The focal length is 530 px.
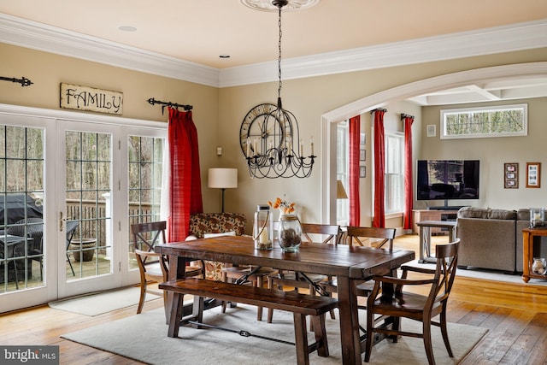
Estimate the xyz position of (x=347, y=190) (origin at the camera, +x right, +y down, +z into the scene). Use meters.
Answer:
(1.31, 0.14, 9.36)

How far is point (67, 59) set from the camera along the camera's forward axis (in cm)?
542

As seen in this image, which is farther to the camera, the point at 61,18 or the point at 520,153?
the point at 520,153

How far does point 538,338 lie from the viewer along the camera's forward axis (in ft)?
14.1

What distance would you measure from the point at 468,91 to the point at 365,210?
3203 mm

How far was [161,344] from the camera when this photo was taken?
411 cm

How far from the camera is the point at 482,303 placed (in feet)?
18.0

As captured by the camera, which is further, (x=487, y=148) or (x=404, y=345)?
(x=487, y=148)

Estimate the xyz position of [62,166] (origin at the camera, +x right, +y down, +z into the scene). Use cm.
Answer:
(-216, -17, 543)

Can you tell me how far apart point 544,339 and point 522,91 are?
747cm

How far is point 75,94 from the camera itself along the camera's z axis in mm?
5484

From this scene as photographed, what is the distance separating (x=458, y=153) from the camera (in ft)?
37.2

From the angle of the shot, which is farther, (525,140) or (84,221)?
(525,140)

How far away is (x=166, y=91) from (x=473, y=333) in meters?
4.37

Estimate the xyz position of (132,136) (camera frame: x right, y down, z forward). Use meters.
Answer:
(-1.64, -0.54, 6.16)

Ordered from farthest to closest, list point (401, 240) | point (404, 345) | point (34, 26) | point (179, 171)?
point (401, 240) > point (179, 171) > point (34, 26) > point (404, 345)

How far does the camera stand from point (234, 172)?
22.7ft

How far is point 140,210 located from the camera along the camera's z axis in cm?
633

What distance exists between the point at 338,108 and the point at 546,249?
3128 mm

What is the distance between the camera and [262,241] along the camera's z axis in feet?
14.0

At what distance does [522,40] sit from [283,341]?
12.0ft

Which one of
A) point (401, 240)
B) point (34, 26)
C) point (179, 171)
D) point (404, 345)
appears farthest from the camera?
point (401, 240)

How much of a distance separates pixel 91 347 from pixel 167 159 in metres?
2.90
